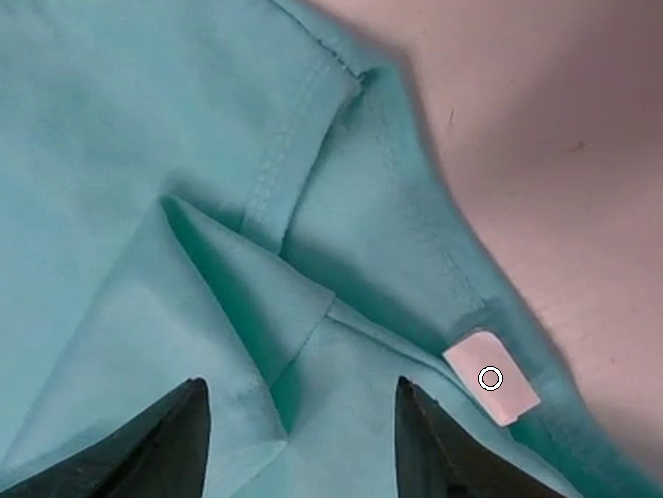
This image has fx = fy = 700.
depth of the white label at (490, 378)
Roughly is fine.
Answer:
about 19 cm
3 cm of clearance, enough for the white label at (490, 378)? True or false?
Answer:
true
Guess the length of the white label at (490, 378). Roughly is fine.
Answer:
about 3 cm
